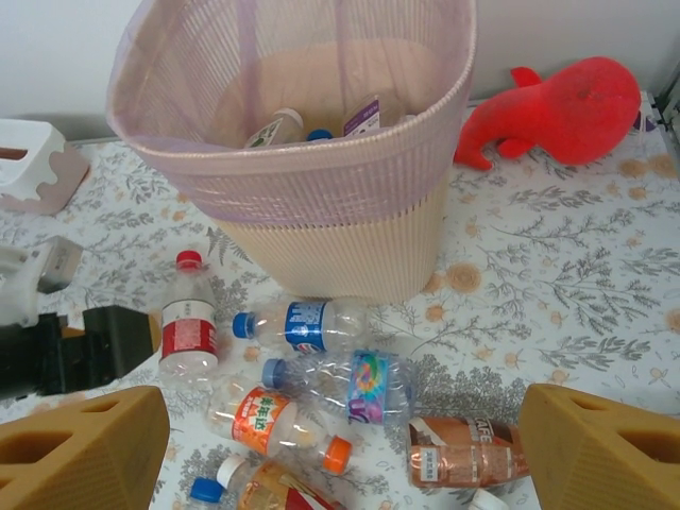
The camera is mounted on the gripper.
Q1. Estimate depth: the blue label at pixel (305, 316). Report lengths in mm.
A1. 450 millimetres

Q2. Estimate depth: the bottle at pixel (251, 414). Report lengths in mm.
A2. 407 millimetres

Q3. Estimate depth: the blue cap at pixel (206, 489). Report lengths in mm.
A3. 407 millimetres

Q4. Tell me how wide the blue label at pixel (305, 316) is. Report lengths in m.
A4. 0.040 metres

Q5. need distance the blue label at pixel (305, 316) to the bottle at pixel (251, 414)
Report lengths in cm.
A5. 11.2 centimetres

